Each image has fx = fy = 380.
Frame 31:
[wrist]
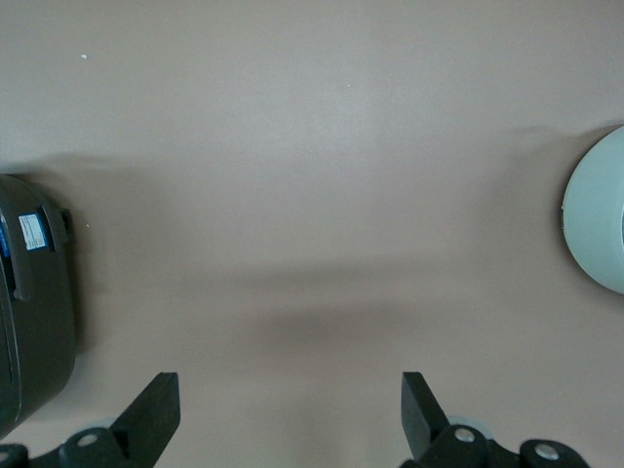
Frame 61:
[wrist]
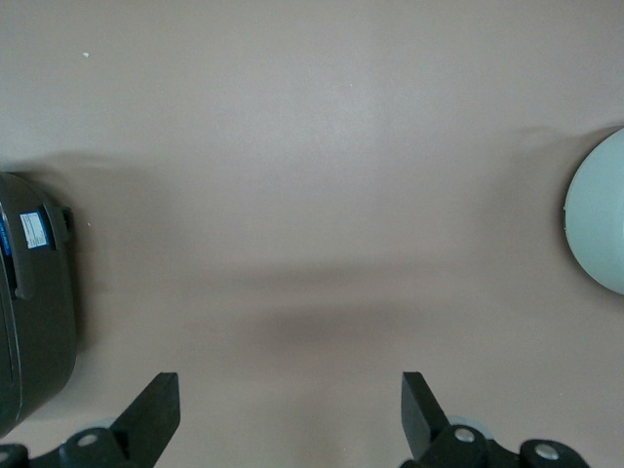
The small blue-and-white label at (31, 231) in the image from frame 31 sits 476 millimetres from the camera.
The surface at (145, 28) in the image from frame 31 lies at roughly 531 millimetres from the camera.
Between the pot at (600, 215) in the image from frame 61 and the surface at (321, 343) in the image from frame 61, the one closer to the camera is the pot at (600, 215) in the image from frame 61.
